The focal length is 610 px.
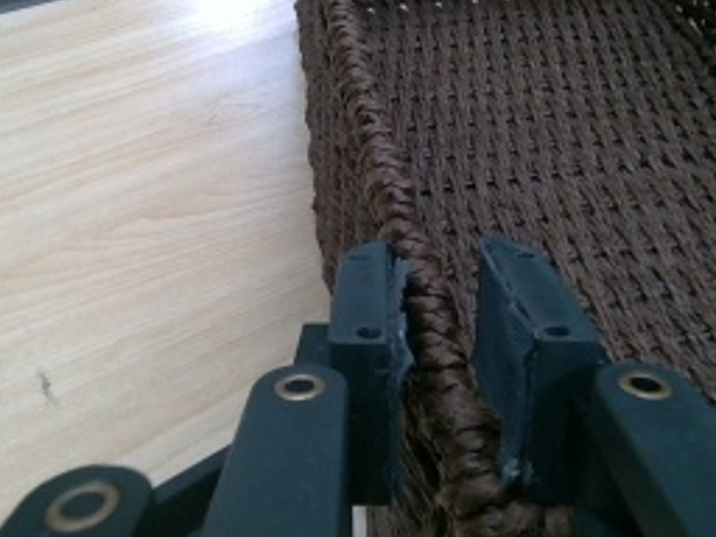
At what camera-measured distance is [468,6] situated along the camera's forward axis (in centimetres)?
39.2

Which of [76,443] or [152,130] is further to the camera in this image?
[152,130]

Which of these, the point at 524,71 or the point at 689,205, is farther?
the point at 524,71

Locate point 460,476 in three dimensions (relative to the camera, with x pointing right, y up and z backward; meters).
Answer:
(0.015, -0.030, -0.089)

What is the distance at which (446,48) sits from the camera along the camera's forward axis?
0.363 m

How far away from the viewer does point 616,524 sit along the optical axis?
7.3 cm

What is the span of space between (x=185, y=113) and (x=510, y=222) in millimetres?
186

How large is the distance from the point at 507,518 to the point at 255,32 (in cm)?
37.4

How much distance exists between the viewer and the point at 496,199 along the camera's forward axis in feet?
0.935

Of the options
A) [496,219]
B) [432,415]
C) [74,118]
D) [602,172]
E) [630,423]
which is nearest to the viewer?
[630,423]

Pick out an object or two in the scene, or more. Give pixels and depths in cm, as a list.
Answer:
- basket (580, 144): 31.7 cm

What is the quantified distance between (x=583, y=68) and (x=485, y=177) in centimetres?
12.4

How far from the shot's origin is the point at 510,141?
31.3 centimetres

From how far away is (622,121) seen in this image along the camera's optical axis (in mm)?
330

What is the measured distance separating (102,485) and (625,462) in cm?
5.6

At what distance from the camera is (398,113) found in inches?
12.71

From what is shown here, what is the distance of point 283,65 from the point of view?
0.368 m

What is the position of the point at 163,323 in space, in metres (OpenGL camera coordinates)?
(-0.077, -0.022, -0.243)
